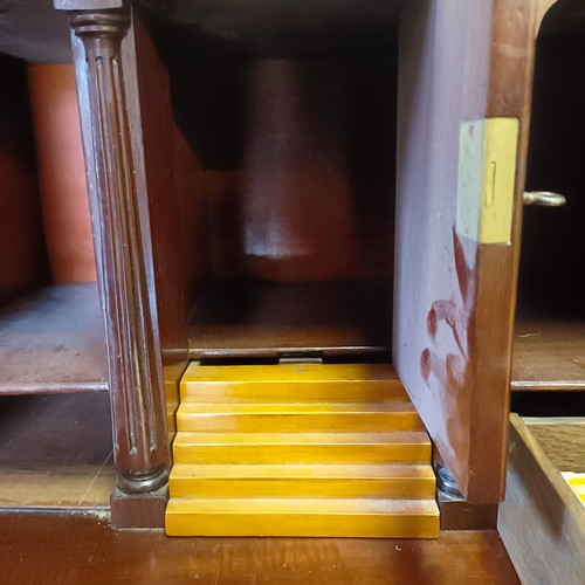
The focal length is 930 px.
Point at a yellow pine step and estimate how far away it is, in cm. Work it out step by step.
Location: (304, 517)
Opposite edges: (166, 515), (438, 520)
Size in pixels = √((438 - 166)² + (520 - 515)²) = 272 px
Real size ≈ 12.7 cm
Distance from the camera = focal length × real size / size in pixels = 930 × 12.7 / 272 = 43.4 cm
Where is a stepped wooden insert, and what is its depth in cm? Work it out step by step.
Location: (300, 454)
Opposite edges: (173, 445), (428, 463)
Size in pixels = √((428 - 173)² + (463 - 445)²) = 256 px
Real size ≈ 12.3 cm
Distance from the camera = focal length × real size / size in pixels = 930 × 12.3 / 256 = 44.7 cm
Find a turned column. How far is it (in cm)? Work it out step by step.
Location: (123, 253)
Opposite edges: (98, 11), (148, 491)
Size in pixels = √((148 - 98)² + (491 - 11)²) = 483 px
Real size ≈ 21.4 cm
Distance from the camera = focal length × real size / size in pixels = 930 × 21.4 / 483 = 41.2 cm
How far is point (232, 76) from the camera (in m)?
0.55
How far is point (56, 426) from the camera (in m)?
0.53
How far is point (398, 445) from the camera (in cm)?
44.0
